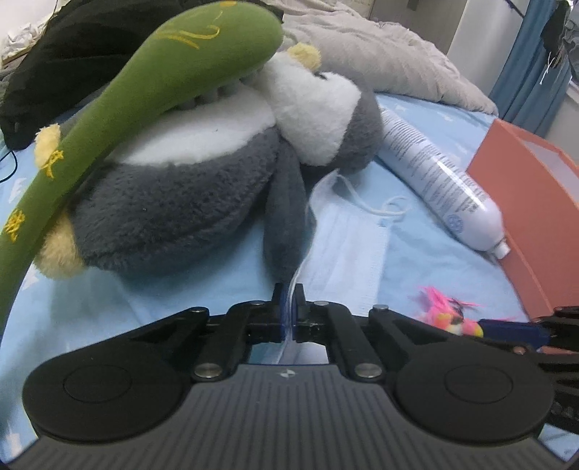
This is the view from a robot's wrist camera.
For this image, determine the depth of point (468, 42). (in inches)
Point (468, 42) sits about 48.4 in away.
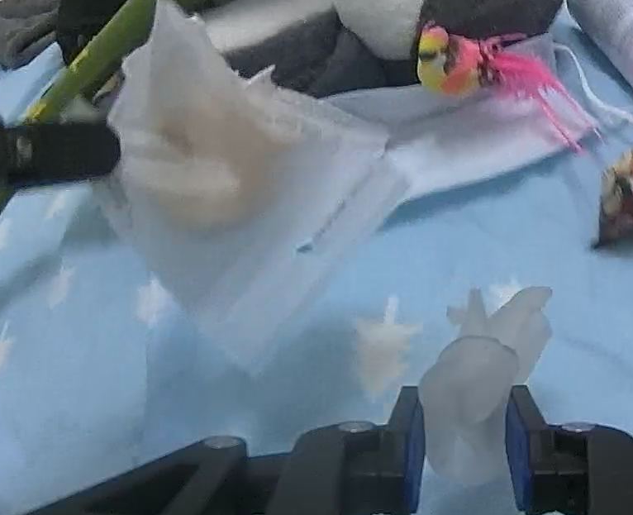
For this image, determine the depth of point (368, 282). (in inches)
Point (368, 282) sits about 10.8 in away.
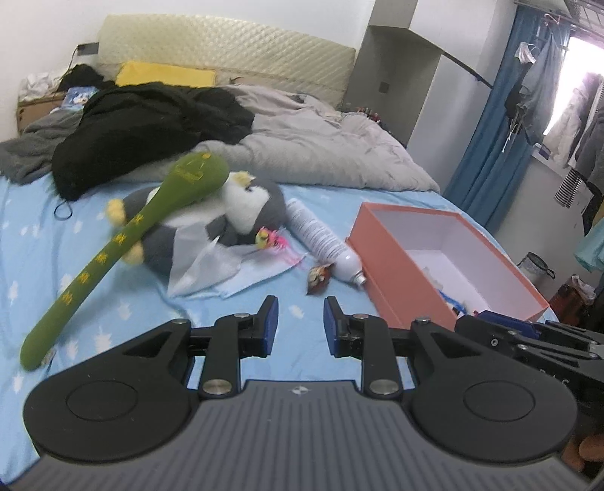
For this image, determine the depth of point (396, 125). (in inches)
Point (396, 125) sits about 81.1 in away.
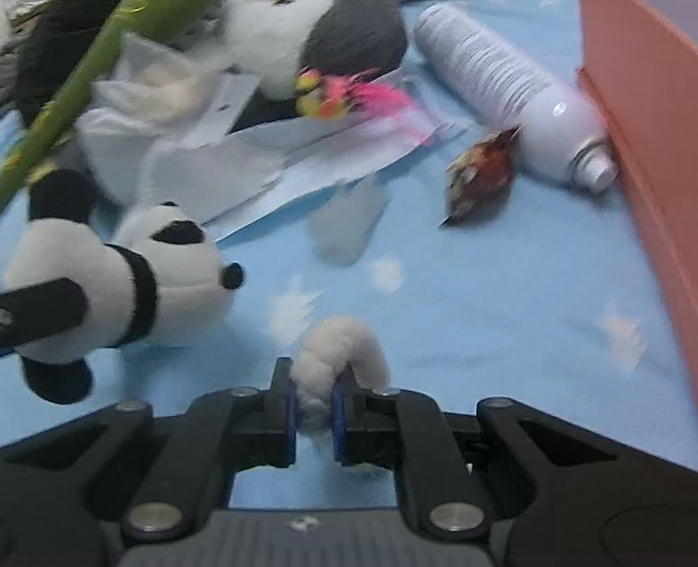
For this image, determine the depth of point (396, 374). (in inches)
Point (396, 374) sits about 9.3 in away.
